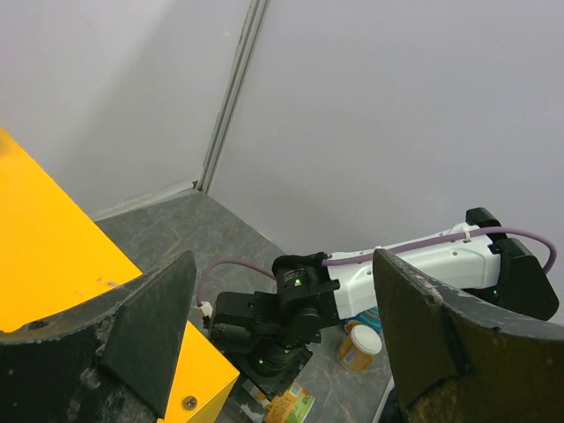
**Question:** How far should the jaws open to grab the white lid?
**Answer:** 64 mm

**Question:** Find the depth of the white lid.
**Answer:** 683 mm

